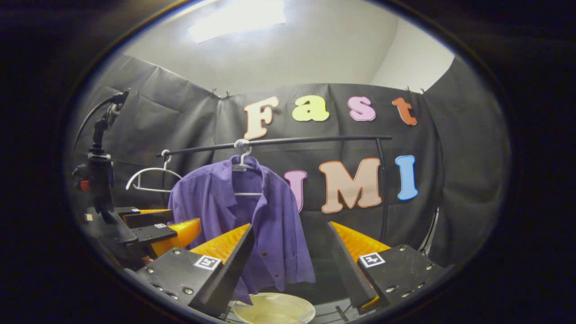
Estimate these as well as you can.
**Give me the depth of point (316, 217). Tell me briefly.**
The camera sees point (316, 217) at a depth of 0.711 m.

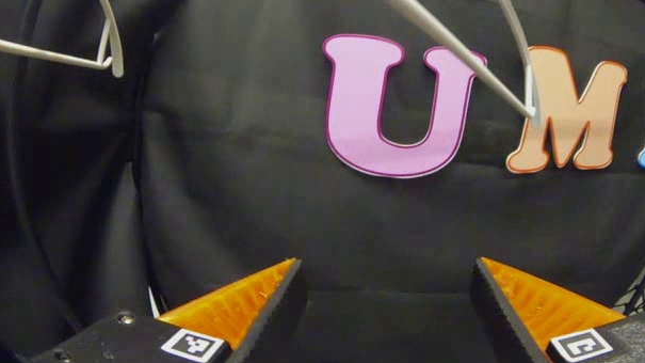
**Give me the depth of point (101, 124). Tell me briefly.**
The camera sees point (101, 124) at a depth of 0.462 m.

